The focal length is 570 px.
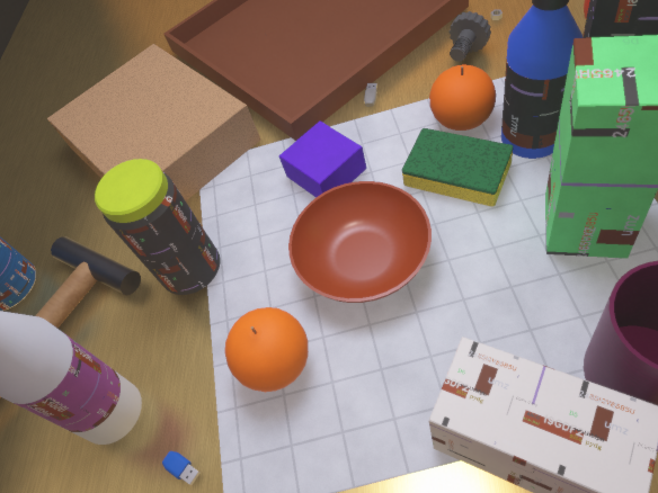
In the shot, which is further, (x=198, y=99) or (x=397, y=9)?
(x=397, y=9)

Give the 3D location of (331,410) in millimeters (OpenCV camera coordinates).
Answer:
(2, 140, 493)

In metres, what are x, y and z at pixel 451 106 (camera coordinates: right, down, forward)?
(0.127, -0.145, 0.593)

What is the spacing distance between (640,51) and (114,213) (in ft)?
1.361

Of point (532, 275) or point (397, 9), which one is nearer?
point (532, 275)

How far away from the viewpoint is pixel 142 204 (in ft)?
1.550

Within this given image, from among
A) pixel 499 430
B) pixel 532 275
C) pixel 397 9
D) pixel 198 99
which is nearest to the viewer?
pixel 499 430

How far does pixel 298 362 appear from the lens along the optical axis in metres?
0.479

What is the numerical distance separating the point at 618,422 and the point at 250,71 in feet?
1.958

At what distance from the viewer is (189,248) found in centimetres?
53.6

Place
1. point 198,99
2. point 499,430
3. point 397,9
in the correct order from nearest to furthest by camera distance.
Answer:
point 499,430
point 198,99
point 397,9

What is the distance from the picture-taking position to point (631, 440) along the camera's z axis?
365 millimetres

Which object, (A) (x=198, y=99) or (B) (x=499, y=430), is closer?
(B) (x=499, y=430)

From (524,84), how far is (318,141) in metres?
0.216

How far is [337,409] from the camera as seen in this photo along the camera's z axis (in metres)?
0.493

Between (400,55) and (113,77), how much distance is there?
1.189 ft

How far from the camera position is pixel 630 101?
37.3cm

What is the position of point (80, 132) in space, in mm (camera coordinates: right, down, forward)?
(-292, -134, 674)

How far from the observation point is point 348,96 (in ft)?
2.270

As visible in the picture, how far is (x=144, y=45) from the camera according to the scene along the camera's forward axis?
2.784 feet

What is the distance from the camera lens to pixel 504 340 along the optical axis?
49.7 centimetres

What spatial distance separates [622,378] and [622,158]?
15.6 cm

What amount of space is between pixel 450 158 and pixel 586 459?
1.040ft
